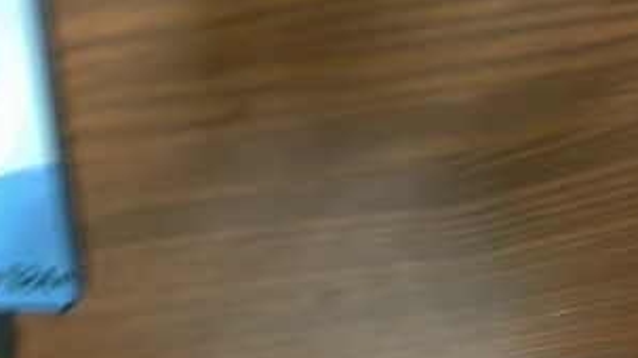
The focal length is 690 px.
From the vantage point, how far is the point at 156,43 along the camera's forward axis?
0.725 feet

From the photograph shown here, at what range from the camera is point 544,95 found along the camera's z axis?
0.23 metres

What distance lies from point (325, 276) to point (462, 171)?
62 millimetres

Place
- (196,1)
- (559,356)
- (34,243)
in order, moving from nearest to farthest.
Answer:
1. (196,1)
2. (34,243)
3. (559,356)

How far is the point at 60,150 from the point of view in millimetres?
229

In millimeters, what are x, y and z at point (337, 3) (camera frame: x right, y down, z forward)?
(6, -56, 216)

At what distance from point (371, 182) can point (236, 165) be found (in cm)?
4.7

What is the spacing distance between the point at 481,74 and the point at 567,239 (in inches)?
2.67

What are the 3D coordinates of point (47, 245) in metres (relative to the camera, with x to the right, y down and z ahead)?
(-0.097, 0.024, 0.239)

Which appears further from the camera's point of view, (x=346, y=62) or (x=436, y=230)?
(x=436, y=230)

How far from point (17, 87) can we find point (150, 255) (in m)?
0.08

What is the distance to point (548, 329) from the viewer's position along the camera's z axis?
257 mm

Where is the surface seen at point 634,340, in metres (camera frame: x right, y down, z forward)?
(0.116, 0.059, 0.258)

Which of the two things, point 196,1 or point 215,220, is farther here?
point 215,220

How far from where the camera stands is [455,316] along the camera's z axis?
0.26 meters

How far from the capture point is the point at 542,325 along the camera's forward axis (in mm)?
257

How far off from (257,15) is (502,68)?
0.08 m

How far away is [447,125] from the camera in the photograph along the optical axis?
0.754ft

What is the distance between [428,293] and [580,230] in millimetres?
57

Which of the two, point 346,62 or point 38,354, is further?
point 38,354

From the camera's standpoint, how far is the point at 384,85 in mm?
225

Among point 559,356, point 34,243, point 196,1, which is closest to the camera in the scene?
point 196,1

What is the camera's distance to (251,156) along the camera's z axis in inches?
9.25
